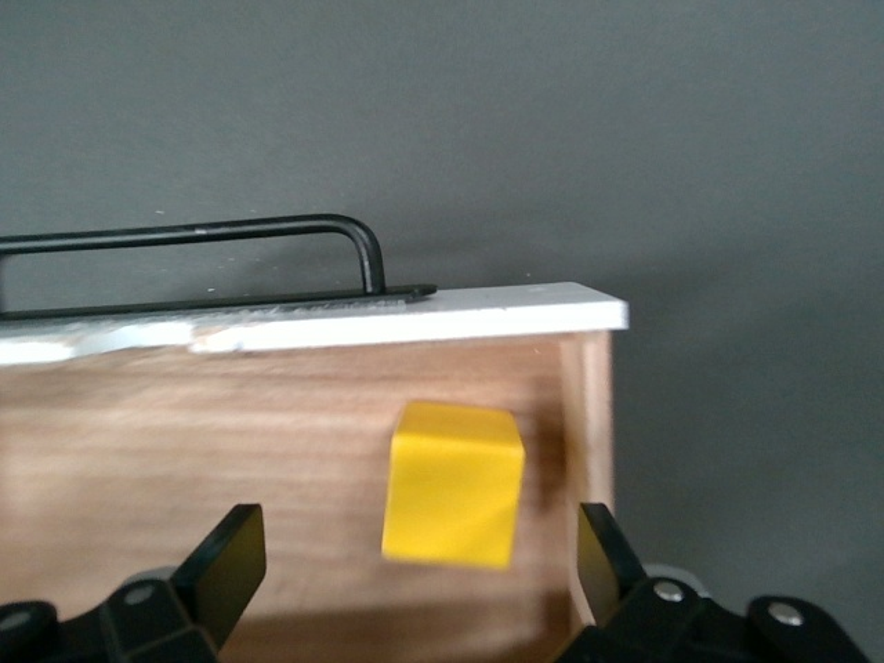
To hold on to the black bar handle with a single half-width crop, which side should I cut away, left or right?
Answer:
right
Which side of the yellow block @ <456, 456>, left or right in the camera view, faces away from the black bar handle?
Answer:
right
